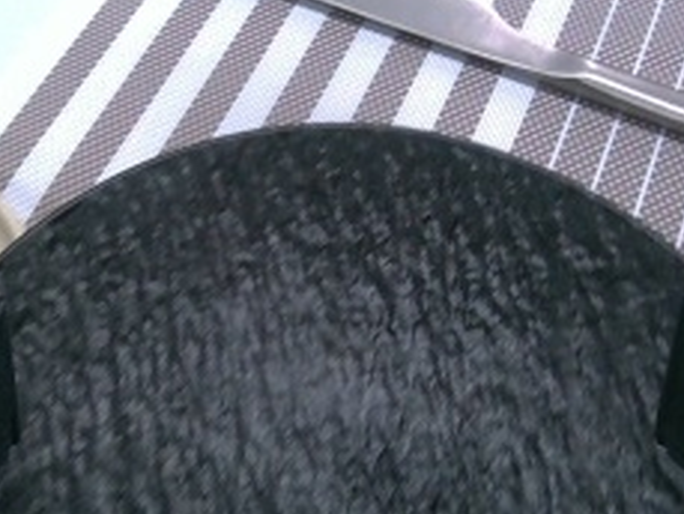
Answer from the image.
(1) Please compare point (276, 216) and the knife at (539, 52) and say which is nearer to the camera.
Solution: point (276, 216)
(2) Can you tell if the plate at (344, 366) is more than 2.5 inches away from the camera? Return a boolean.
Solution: true
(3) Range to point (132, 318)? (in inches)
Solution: 5.9 inches
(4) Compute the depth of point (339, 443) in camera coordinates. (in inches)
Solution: 5.8 inches
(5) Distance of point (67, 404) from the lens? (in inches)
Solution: 5.6 inches
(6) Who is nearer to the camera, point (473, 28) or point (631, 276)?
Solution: point (631, 276)
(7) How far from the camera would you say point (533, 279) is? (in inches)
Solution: 6.2 inches
